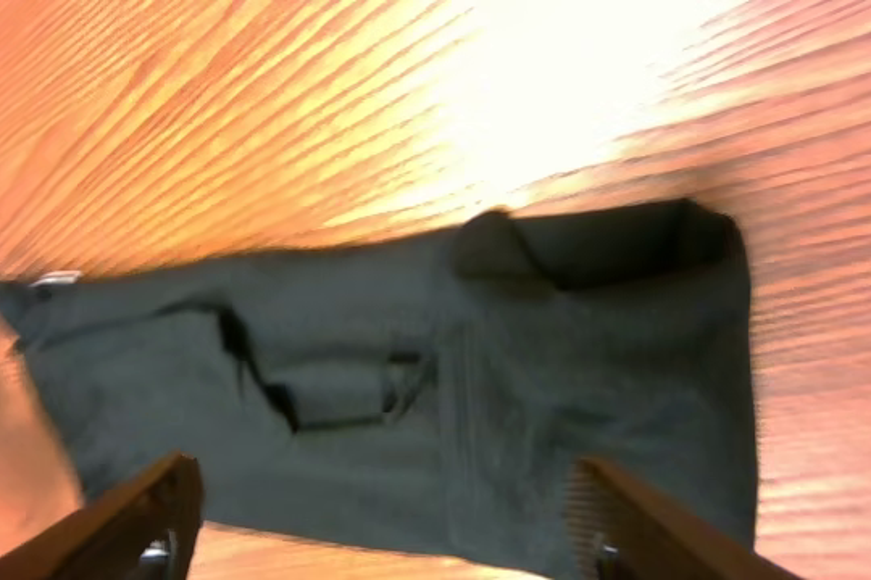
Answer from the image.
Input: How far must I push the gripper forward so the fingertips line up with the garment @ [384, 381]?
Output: 15.9 cm.
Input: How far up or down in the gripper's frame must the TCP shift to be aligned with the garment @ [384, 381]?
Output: Down 8.8 cm.
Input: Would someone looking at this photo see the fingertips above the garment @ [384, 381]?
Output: No.
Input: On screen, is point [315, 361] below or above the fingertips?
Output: Above.
